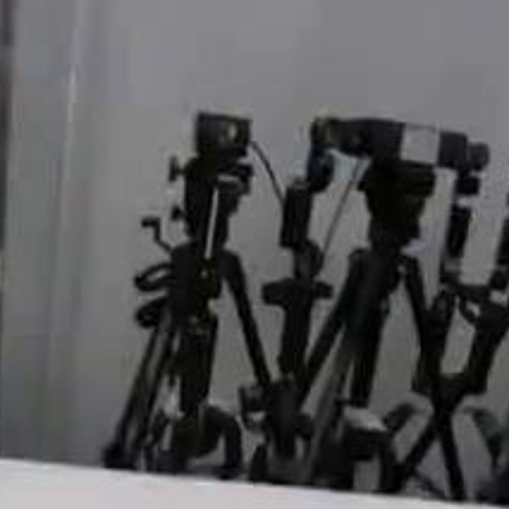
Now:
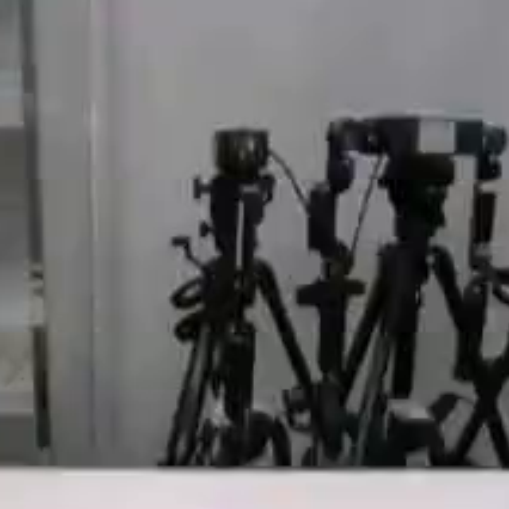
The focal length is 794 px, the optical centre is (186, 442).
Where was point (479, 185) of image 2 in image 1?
[456, 199]
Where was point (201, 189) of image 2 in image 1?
[177, 172]
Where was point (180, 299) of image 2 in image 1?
[144, 282]
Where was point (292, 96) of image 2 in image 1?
[283, 93]
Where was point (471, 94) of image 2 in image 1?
[459, 111]
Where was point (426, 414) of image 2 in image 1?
[380, 424]
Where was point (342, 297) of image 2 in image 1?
[309, 298]
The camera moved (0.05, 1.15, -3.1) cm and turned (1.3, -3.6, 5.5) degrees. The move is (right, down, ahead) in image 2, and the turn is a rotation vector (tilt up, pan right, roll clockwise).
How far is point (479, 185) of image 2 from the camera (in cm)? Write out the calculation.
Match in image 1: (456, 199)
Lens distortion: small
With the camera's turn undone = (456, 199) rotated by (-1.3, 3.6, -5.5) degrees = (486, 186)
Parallax in x = 486 - 479 = 7 px, too small to triangulate
Estimated depth ≈ 125.2 cm
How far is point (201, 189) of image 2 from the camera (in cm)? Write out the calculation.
Match in image 1: (177, 172)
Lens distortion: small
With the camera's turn undone = (177, 172) rotated by (-1.3, 3.6, -5.5) degrees = (202, 192)
Parallax in y = 192 - 189 = 3 px, too small to triangulate
Estimated depth ≈ 113.3 cm
